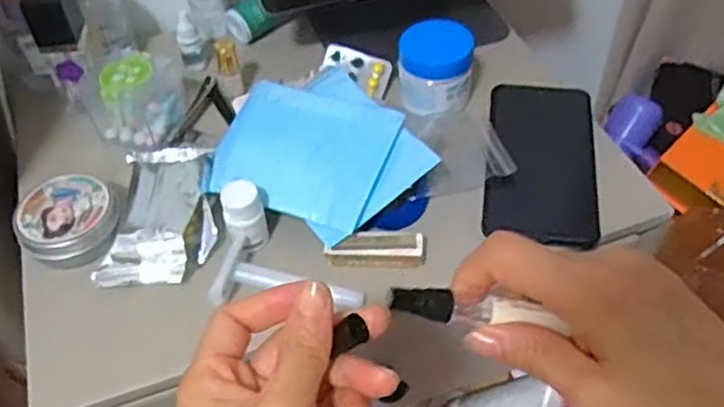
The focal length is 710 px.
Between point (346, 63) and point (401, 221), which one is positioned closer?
point (401, 221)

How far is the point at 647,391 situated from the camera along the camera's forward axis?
9.49 inches

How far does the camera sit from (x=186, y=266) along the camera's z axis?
473 mm

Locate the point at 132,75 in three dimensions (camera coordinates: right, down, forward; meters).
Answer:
(-0.175, -0.097, 0.541)

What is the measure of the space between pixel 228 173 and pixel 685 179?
43.5 centimetres

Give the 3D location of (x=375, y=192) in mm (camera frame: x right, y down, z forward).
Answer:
(9, -8, 482)

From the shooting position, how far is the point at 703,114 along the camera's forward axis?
723mm

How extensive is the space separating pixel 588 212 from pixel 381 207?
146mm

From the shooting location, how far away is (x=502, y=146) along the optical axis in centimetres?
53.5

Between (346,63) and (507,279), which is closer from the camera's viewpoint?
(507,279)

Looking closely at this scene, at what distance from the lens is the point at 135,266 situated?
0.474 metres

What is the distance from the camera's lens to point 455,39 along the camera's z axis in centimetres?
56.0

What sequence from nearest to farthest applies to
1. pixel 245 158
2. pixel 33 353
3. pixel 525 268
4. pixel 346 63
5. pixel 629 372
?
pixel 629 372 → pixel 525 268 → pixel 33 353 → pixel 245 158 → pixel 346 63

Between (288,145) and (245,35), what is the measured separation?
18.8 cm

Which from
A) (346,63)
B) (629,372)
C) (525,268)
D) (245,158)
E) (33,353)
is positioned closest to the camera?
(629,372)

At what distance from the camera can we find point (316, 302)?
0.929 feet

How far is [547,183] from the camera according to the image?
517 millimetres

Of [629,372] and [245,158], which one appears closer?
[629,372]

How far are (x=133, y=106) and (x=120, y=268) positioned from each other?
0.154 m

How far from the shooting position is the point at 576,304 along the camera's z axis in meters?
0.253

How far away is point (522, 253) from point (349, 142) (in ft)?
0.797

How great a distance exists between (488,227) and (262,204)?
6.22 inches

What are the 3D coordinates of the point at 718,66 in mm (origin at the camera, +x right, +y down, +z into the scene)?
(412, -158, 823)
